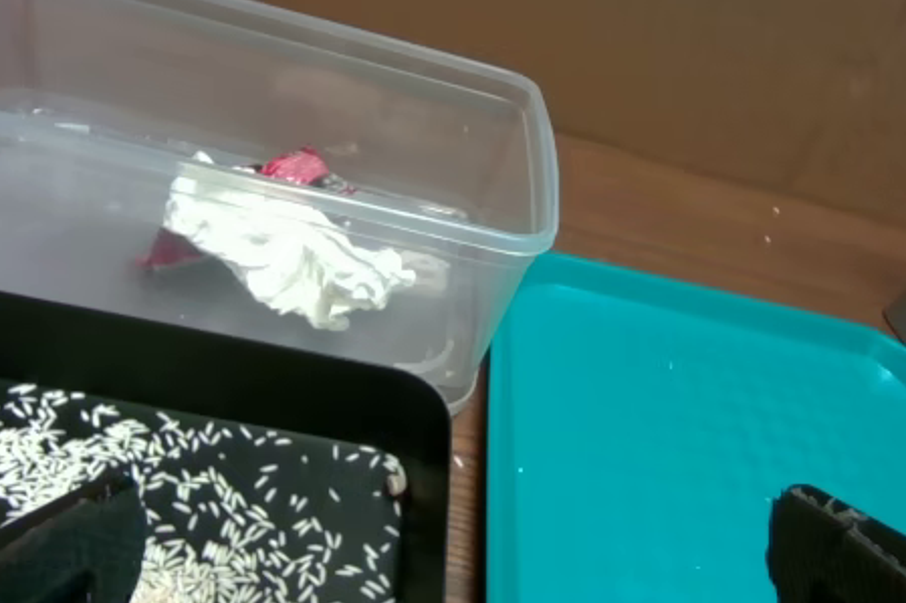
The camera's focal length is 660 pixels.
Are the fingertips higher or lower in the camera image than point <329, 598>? Higher.
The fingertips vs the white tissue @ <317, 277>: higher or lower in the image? Lower.
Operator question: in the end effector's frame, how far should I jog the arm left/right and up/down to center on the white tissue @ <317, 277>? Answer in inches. 2.3in to the left, then 1.8in down.
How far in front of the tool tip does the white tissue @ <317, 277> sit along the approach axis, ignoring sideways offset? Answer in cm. 17.3cm.
